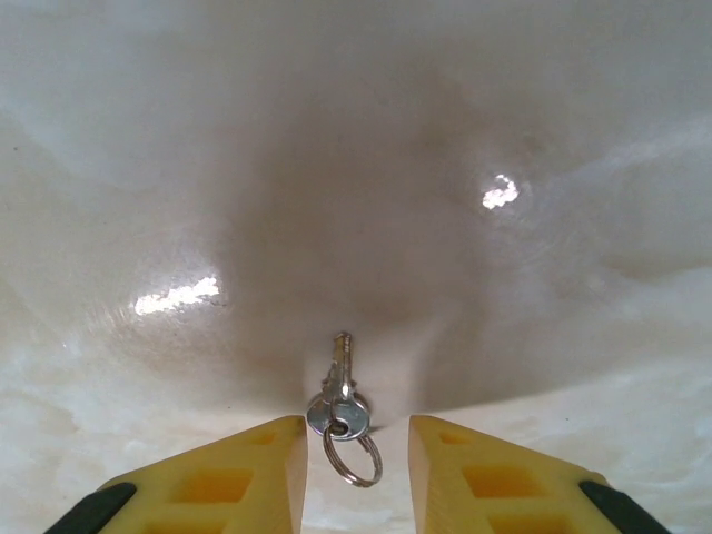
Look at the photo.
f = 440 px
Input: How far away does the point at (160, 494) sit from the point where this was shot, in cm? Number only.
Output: 6.1
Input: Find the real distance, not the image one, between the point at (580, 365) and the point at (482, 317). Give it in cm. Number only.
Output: 2.6
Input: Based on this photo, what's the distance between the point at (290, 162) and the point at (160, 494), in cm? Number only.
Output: 5.2
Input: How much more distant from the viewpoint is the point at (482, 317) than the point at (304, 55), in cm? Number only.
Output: 2.3
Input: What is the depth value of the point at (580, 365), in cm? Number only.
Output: 9.0
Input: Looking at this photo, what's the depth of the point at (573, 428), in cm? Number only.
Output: 10.1
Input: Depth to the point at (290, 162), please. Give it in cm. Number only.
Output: 6.8
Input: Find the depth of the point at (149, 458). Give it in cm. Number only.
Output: 10.5
